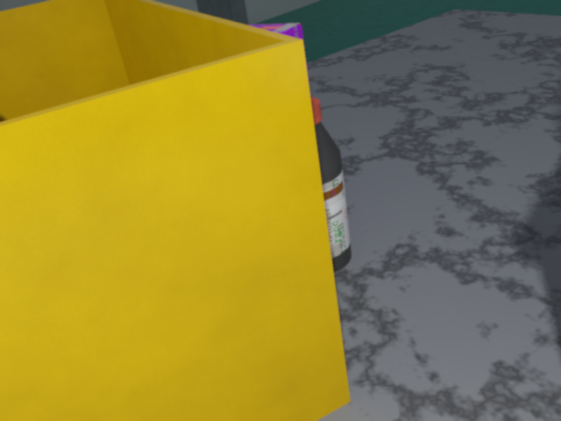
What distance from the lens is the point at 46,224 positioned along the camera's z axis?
7.98 inches

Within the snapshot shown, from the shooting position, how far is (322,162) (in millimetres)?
398

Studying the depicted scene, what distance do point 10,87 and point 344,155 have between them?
36.1 cm

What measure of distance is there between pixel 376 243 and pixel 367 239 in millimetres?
11

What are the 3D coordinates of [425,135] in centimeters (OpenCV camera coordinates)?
(17.4, -9.0, 64.8)

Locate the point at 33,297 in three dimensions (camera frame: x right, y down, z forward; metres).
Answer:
(-0.097, 0.034, 0.211)

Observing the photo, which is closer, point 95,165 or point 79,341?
point 95,165

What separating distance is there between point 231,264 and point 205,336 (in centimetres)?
3.9

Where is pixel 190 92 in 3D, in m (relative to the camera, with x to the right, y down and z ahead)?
(-0.035, -0.046, 0.209)

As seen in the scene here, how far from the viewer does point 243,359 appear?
0.276 m

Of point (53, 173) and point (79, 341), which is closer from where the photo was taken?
point (53, 173)

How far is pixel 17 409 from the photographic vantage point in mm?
227

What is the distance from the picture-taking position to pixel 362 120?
71.9 centimetres

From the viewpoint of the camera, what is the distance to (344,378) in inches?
12.61

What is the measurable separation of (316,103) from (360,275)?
0.143 m

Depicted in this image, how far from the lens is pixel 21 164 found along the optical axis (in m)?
0.190

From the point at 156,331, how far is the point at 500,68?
73.5cm

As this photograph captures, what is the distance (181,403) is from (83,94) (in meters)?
0.402

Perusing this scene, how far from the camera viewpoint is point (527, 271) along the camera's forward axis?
0.410 m

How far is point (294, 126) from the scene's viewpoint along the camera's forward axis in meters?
0.237

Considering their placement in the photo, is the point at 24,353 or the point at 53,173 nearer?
the point at 53,173
